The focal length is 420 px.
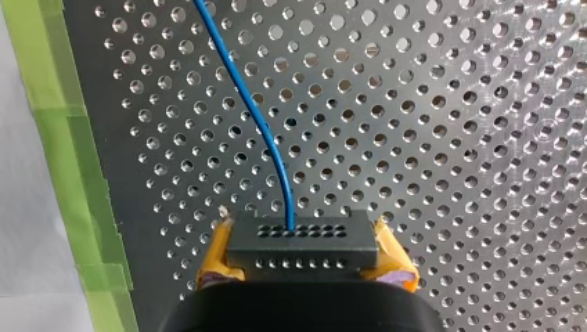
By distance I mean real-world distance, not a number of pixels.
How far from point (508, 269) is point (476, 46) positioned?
171 millimetres

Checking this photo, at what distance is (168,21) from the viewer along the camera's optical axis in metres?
0.271

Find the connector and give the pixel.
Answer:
(302, 240)

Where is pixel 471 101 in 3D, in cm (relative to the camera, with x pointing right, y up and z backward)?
(11.9, 5.1, -28.3)

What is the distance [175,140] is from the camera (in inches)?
11.79

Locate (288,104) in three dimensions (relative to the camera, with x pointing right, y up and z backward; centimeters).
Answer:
(-0.5, 5.0, -28.6)

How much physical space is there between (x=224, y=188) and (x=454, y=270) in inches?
7.41

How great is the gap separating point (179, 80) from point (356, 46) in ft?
0.396

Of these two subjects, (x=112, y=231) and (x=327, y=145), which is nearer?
(x=327, y=145)

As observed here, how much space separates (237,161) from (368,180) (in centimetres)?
9.7

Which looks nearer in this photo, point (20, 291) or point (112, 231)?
point (112, 231)

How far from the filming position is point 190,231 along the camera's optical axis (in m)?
0.325

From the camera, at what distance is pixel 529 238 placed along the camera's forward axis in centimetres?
31.2

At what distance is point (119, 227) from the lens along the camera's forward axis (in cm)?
32.6

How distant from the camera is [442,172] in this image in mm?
298

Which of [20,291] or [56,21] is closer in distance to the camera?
[56,21]

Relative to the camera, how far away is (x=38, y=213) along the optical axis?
32.8 centimetres

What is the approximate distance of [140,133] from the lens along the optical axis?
29.8cm
